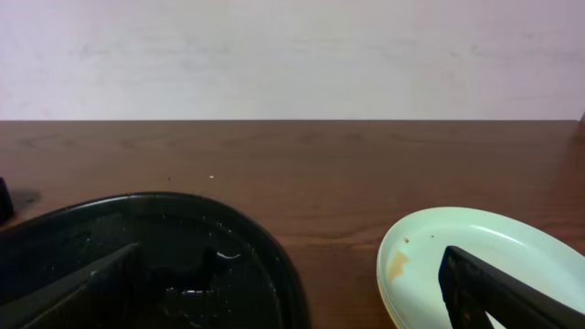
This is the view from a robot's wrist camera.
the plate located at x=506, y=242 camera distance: 30.1 cm
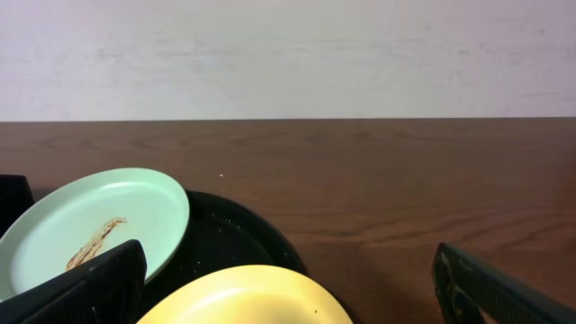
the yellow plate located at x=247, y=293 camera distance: 24.8 cm
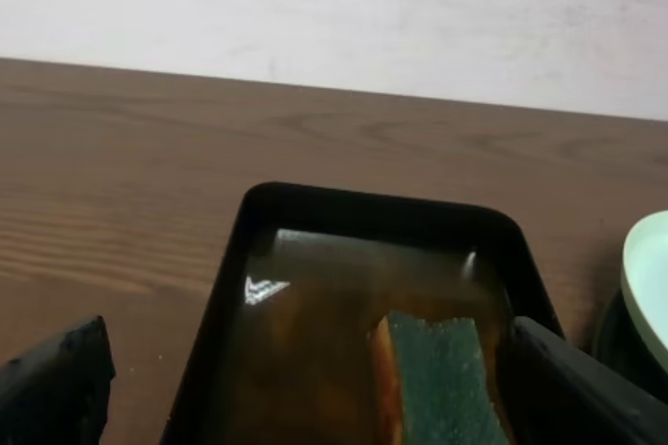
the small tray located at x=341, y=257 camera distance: 35.2 cm
